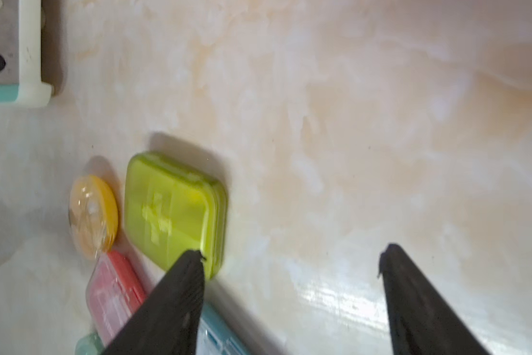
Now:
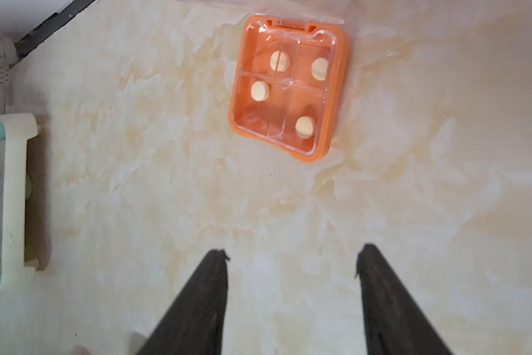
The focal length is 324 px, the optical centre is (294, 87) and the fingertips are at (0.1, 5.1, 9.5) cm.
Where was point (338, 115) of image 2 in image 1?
out of view
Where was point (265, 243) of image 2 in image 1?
[303, 16]
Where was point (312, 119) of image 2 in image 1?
out of view
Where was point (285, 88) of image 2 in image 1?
out of view
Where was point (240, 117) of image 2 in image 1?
out of view
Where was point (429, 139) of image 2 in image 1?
out of view
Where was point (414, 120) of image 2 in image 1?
out of view
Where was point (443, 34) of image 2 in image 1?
out of view
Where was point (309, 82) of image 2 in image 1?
out of view
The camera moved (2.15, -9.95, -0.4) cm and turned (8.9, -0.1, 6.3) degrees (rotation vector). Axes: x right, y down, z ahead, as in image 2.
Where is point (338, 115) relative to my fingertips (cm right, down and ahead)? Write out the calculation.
Same point in image 1: out of view, so can't triangulate
Estimated depth ≈ 17.9 cm
Right of the camera = (x - centre x) · depth / focal length = (338 - 294) · 17.9 / 324 = 2.4 cm
Down from the camera = (y - centre y) · depth / focal length = (115 - 87) · 17.9 / 324 = 1.5 cm
Offset = (right, down, depth) - fingertips = (2.4, 1.5, 17.9) - (0.1, 5.1, 9.5) = (2.3, -3.6, 8.4) cm
Between the fingers? no
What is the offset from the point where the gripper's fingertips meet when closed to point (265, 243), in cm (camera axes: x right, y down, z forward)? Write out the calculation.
Same point in image 1: (303, 16)
Lens distortion: small, but non-square pixels can throw off triangulation
Estimated depth ≈ 20.2 cm
Right of the camera ≈ -1.8 cm
Down from the camera ≈ 9.1 cm
Offset = (right, down, depth) - fingertips = (-1.8, 9.1, 20.2) - (0.1, 5.1, 9.5) = (-1.9, 4.0, 10.7) cm
Between the fingers? no
